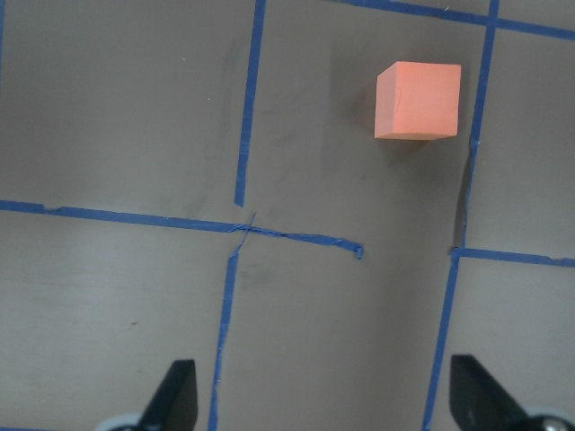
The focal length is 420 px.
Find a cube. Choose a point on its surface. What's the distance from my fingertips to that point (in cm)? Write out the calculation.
Where the fingertips would meet: at (320, 365), depth ≈ 16.0 cm
Cube: at (418, 93), depth ≈ 36.7 cm
Ahead = object depth − fingertip depth = 36.7 − 16.0 = 20.7 cm
Right of the fingertips ≈ 10.1 cm
Down from the fingertips ≈ -16.5 cm
Straight-line distance = √(ahead² + right² + down²) = √(20.7² + 10.1² + (-16.5)²) = 28.3 cm
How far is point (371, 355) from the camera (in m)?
0.459
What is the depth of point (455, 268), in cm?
45.5
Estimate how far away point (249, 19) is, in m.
0.407
